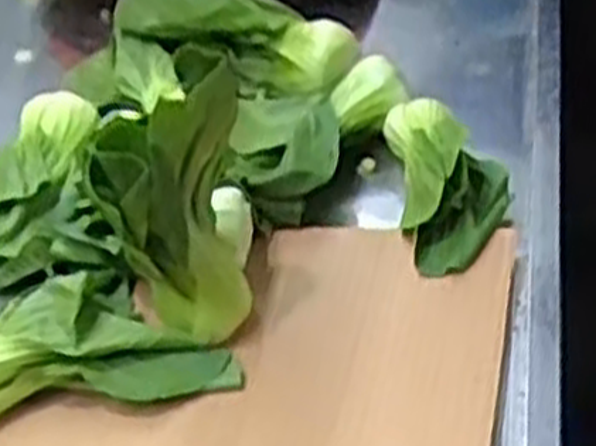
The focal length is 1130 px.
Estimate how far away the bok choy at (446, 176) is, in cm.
73.6
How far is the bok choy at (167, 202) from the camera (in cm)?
62.2
